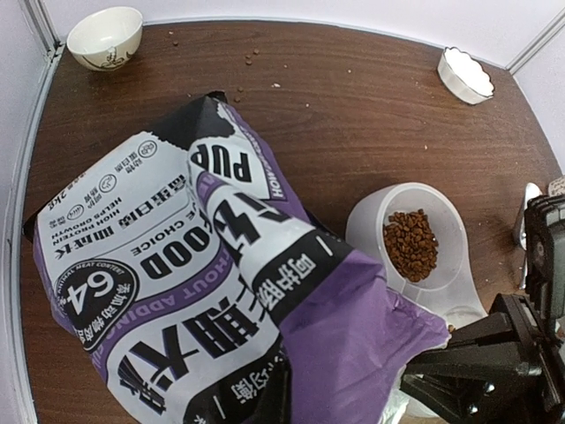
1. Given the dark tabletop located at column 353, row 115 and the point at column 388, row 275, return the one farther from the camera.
the dark tabletop located at column 353, row 115
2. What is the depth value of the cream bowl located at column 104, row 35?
33.8 cm
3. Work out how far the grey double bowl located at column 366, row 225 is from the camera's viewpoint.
32.3 cm
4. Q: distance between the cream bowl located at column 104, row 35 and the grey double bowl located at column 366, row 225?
47.5 cm
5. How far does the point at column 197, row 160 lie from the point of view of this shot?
15.7 cm
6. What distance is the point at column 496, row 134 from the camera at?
50.6 cm
